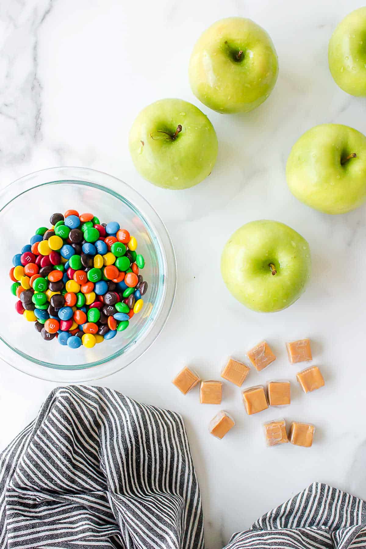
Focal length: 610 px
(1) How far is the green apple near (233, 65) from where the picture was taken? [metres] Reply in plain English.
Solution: The green apple near (233, 65) has a depth from the camera of 0.518 m.
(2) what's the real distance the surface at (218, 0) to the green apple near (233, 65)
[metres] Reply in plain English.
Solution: A straight line from the surface at (218, 0) to the green apple near (233, 65) would be 0.102 m long.
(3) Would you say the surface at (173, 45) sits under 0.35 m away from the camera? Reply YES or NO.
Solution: NO
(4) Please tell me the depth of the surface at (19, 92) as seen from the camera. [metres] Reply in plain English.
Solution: Seen from the camera, the surface at (19, 92) lies at a depth of 0.594 m.
